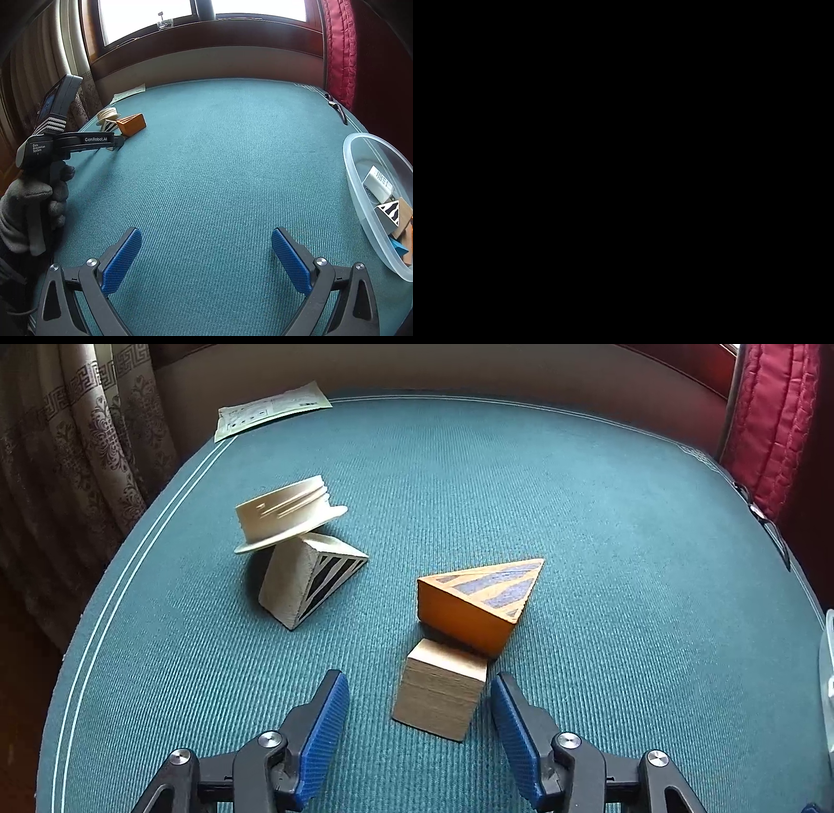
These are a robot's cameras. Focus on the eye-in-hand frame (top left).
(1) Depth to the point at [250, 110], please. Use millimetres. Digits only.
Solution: 266
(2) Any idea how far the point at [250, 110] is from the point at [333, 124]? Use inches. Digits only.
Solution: 6.9
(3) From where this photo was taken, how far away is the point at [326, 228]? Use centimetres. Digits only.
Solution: 11.2
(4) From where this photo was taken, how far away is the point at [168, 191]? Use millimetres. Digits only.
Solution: 164
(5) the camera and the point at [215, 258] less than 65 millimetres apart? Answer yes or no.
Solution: no
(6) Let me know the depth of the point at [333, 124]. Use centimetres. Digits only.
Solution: 22.4
